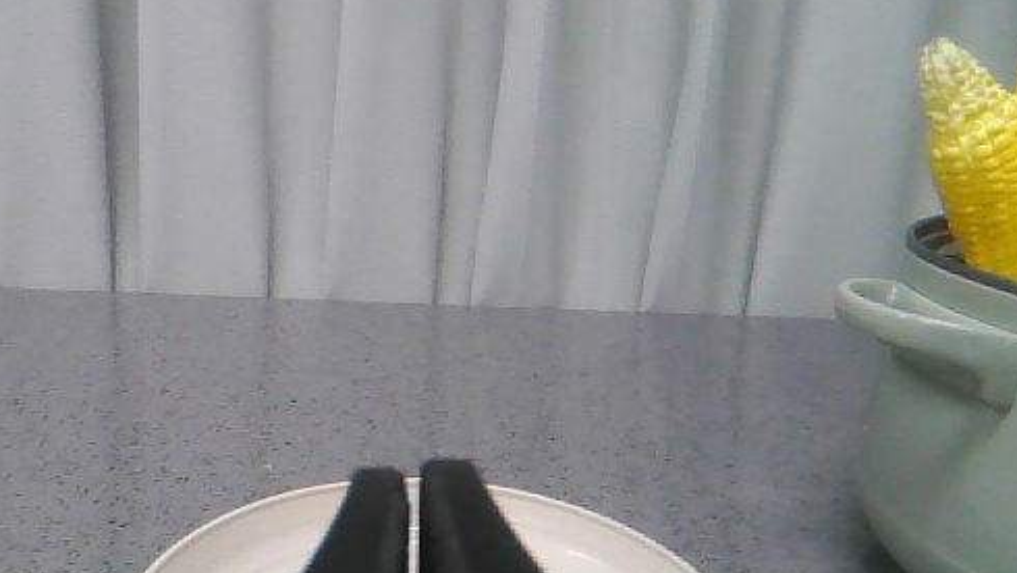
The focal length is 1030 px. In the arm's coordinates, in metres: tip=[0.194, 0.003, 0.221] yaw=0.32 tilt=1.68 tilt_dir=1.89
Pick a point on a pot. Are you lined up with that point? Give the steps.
Pot: at (995, 461)
Where the gripper would land if it went straight down: below the picture
Error right in the picture ~ 0.197 m
Error up in the picture ~ 0.198 m
Picture right, in the arm's axes = (cos(yaw), sin(yaw)) = (cos(0.32), sin(0.32)) = (0.949, 0.315)
Picture up, in the arm's axes = (-sin(yaw), cos(yaw)) = (-0.315, 0.949)
Move = error right * picture right + error up * picture up = 0.197 * (0.949, 0.315) + 0.198 * (-0.315, 0.949) = (0.125, 0.250) m
Target = tip + move = (0.194, 0.003) + (0.125, 0.250) = (0.319, 0.253) m
Length of the move = sqrt(0.125**2 + 0.250**2) = 0.280 m
Lined up (within 0.02 m)? 0.280 >= 0.02, so no
